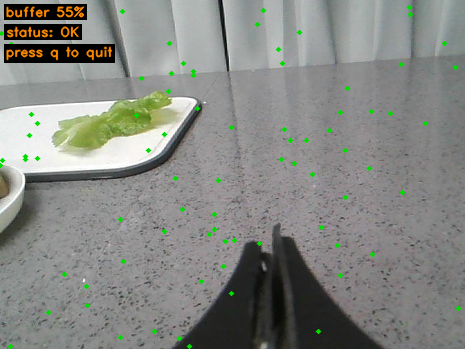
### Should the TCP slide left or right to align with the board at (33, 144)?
Left, as far as I can tell.

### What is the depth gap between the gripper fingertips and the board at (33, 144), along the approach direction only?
Still 34.5 cm.

